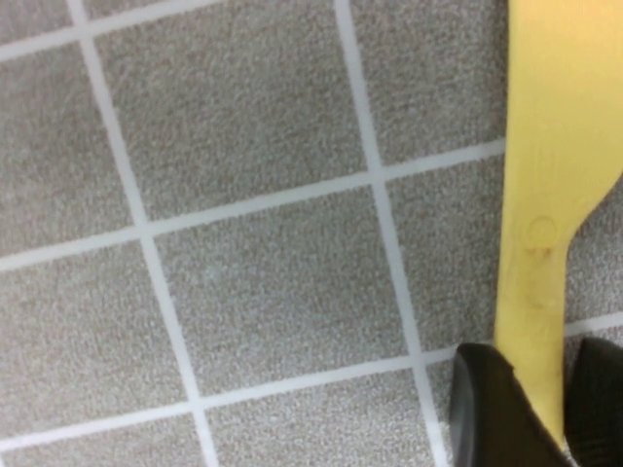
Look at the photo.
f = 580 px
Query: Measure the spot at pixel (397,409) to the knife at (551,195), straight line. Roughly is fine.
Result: ~55mm
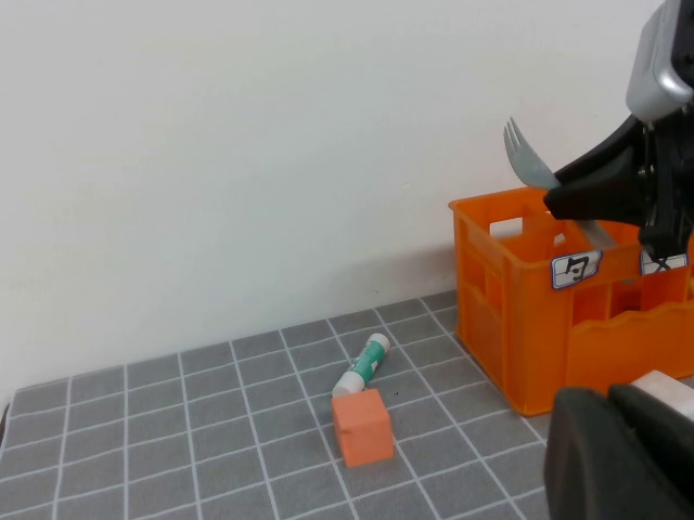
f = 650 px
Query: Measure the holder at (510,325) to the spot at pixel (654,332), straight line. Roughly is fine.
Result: ~109mm
